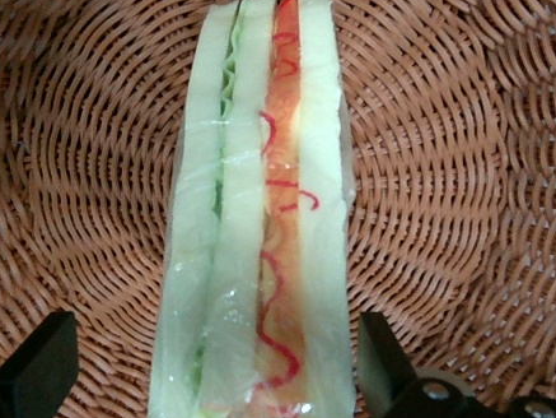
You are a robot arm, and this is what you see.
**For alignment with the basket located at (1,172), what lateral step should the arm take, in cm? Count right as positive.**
-10.3

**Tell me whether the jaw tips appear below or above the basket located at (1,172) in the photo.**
below

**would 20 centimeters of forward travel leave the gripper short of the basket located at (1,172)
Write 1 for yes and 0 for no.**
0

